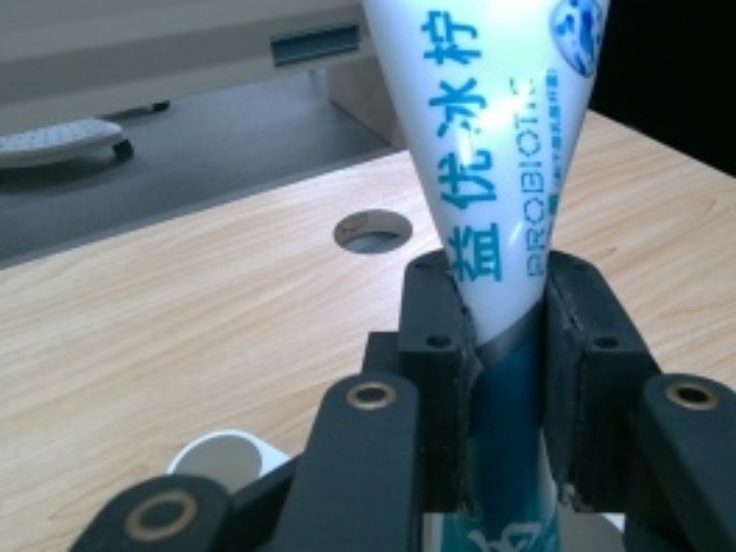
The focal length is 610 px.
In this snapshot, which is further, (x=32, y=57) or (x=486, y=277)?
(x=32, y=57)

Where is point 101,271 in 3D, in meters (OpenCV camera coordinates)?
(-0.154, -0.003, 0.371)

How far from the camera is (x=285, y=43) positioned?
1.375 metres

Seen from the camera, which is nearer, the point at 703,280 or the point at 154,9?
the point at 703,280

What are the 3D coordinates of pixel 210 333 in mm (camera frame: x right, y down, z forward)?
(-79, 29, 322)

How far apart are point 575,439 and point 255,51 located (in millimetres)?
1403

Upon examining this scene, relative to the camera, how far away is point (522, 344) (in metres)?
0.090

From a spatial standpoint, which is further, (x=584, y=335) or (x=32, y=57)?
(x=32, y=57)

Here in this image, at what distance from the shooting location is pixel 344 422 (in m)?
0.068

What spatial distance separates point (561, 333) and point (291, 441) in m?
0.199

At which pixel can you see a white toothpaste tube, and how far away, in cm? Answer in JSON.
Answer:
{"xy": [500, 143], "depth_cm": 8.3}

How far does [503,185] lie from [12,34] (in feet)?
4.357

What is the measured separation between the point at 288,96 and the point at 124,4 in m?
0.987

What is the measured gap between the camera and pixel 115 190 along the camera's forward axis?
170.7 cm

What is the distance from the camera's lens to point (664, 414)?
0.065 meters

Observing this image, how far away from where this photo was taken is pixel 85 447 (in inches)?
10.66

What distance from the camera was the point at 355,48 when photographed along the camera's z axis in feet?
4.775

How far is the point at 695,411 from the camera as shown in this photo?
0.065m
